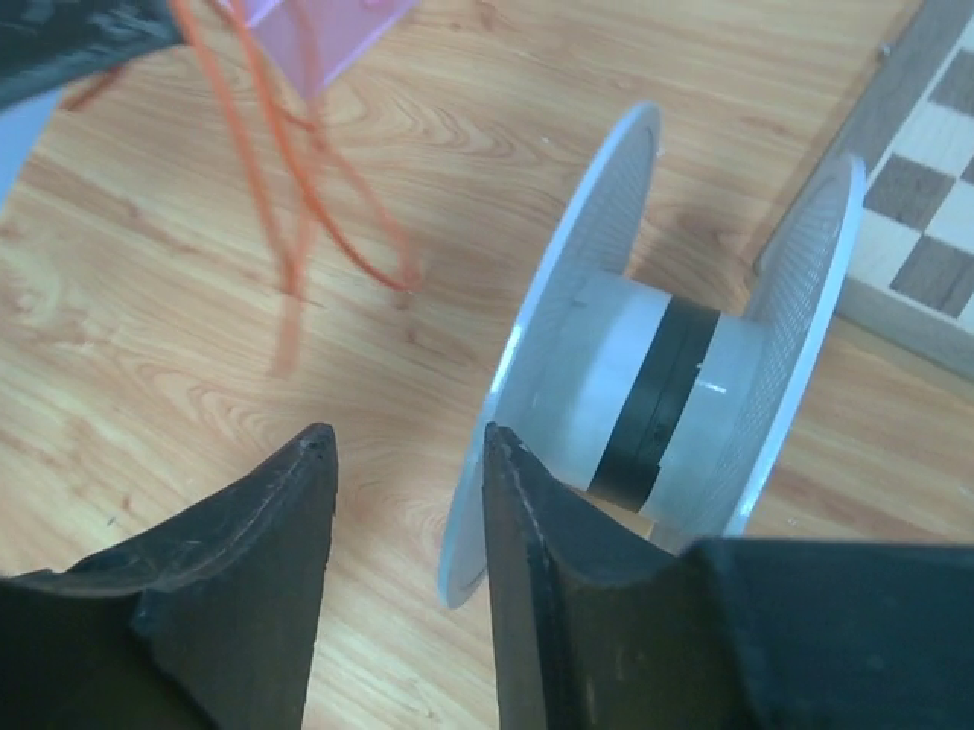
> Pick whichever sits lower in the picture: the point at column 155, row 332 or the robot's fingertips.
the robot's fingertips
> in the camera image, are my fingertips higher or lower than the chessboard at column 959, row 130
lower
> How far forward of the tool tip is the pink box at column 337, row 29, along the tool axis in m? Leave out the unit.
0.335
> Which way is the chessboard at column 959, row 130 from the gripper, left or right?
right
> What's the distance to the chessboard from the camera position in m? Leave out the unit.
0.306
